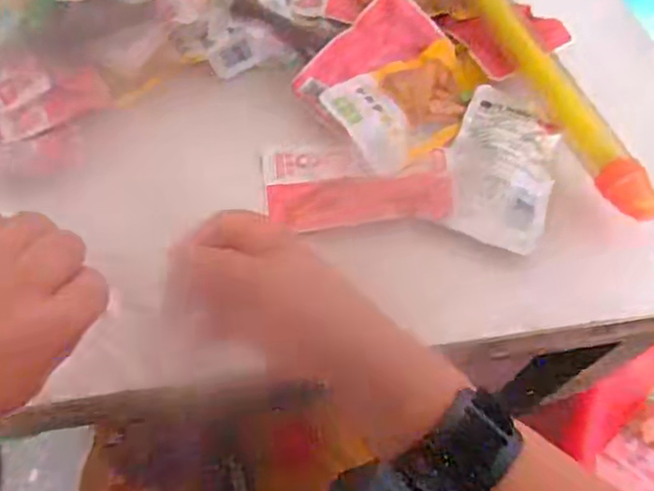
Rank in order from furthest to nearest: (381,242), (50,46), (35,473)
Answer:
(35,473)
(50,46)
(381,242)

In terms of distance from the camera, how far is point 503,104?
49.6 centimetres

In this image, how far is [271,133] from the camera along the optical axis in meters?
0.471

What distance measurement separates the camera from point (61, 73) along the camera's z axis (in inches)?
17.91

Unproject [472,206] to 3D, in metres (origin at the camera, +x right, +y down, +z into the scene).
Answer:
(0.103, -0.029, 0.458)

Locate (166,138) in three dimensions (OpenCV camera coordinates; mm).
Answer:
(-120, -80, 458)

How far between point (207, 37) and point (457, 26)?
21.0 centimetres

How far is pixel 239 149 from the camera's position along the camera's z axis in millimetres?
464

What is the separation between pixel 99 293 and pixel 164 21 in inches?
10.63

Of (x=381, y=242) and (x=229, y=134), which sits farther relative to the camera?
(x=229, y=134)

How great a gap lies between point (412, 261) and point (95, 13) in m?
0.308

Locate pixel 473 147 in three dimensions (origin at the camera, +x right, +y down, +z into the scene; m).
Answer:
(0.109, -0.074, 0.477)

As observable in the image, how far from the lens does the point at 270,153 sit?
1.524 feet

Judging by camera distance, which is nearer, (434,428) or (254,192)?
(434,428)

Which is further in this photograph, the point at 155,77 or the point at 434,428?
the point at 155,77

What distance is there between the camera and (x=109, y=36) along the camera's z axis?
0.470 m

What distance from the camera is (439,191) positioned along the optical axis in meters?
0.463

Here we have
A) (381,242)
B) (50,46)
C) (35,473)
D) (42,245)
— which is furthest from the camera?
(35,473)

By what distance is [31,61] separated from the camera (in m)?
0.455

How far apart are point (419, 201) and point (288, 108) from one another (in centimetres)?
12.2

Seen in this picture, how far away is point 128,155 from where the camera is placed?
44.4 cm

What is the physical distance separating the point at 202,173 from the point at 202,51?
10.7 cm

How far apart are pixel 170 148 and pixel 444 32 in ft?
0.830
